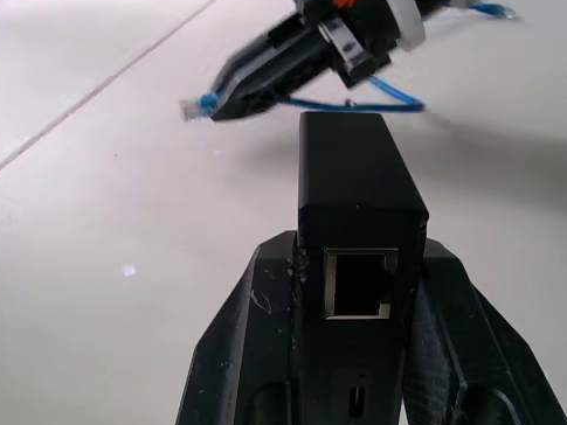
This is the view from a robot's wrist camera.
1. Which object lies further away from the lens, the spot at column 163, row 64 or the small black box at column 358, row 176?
It's the spot at column 163, row 64.
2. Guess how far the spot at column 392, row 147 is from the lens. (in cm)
9 cm.
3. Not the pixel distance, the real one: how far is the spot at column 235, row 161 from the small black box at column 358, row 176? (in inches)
approx 7 in
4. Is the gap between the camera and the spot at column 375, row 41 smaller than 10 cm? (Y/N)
N
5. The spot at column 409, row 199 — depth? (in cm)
It's 7 cm away.
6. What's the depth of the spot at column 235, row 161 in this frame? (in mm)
The spot at column 235, row 161 sits about 263 mm away.
